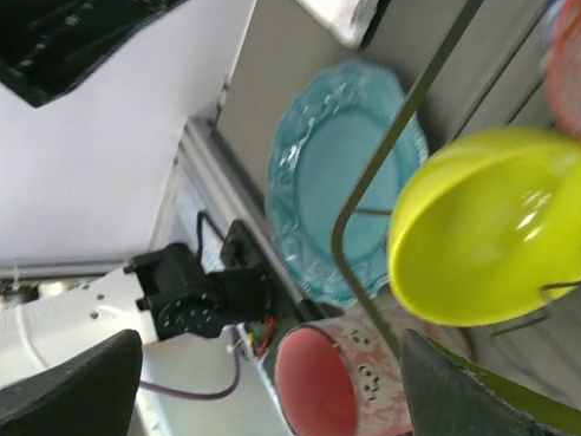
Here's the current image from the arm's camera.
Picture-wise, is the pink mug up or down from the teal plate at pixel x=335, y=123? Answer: down
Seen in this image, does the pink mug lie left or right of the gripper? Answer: right
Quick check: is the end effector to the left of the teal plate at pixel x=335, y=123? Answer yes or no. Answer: yes
